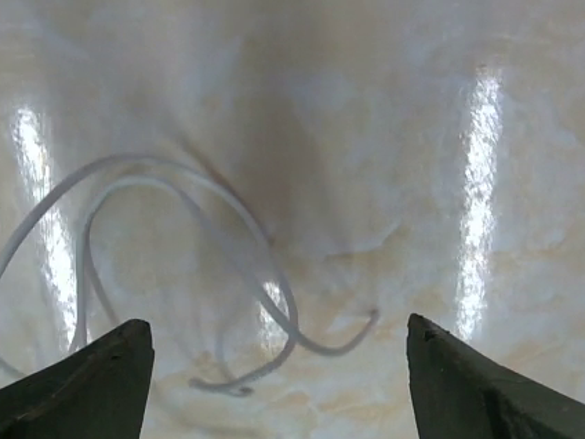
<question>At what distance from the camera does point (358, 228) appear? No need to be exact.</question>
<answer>18 cm.</answer>
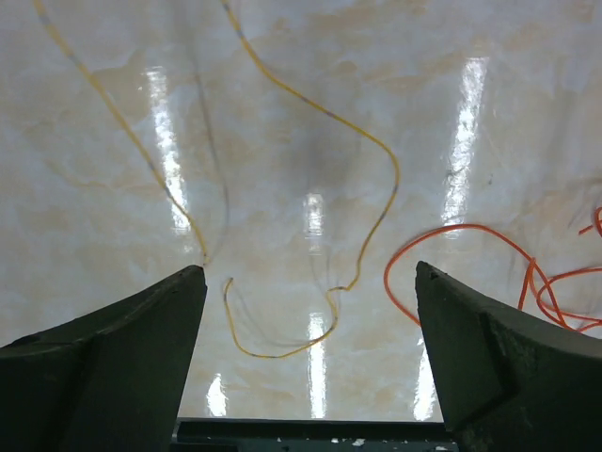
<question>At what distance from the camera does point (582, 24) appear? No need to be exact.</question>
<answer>17 cm.</answer>
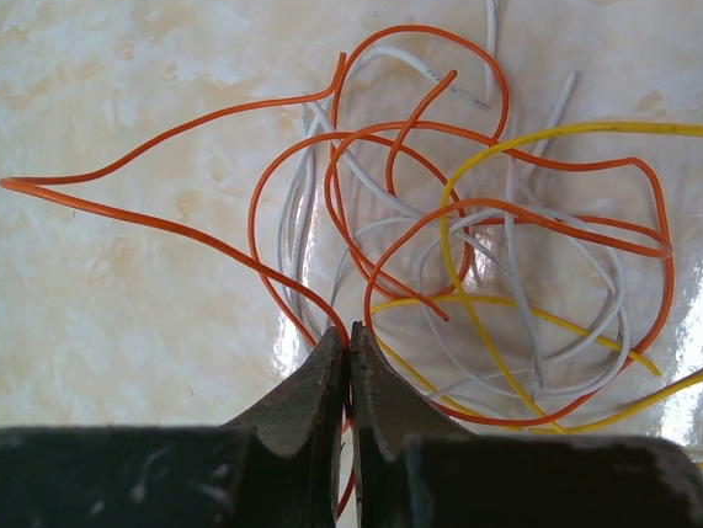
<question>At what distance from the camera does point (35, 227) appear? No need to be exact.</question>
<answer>26 cm.</answer>
